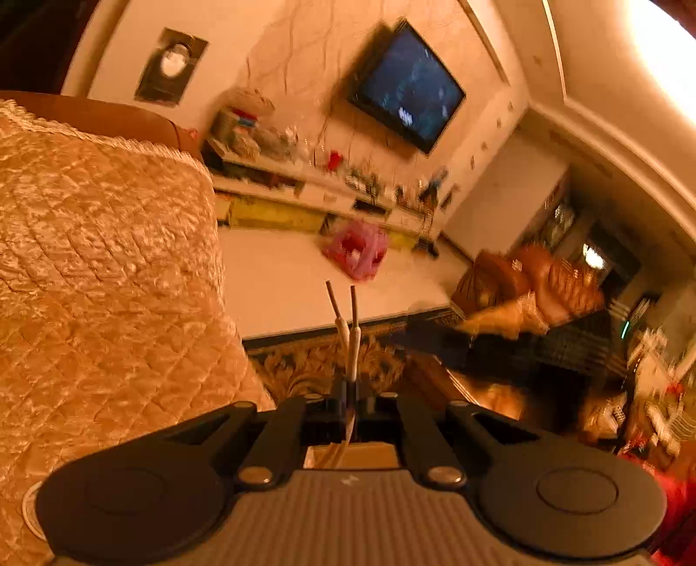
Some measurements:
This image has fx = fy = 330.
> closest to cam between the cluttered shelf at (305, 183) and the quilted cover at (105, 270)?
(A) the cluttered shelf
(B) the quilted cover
(B) the quilted cover
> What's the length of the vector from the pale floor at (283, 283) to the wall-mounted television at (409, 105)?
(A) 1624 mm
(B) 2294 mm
(A) 1624 mm
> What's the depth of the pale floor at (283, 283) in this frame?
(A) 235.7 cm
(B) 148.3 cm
(B) 148.3 cm
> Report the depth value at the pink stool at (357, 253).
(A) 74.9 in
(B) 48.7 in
(A) 74.9 in
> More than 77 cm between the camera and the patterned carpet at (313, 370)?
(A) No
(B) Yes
(B) Yes
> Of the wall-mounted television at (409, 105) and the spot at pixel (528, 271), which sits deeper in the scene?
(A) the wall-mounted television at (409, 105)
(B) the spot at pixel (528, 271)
(B) the spot at pixel (528, 271)
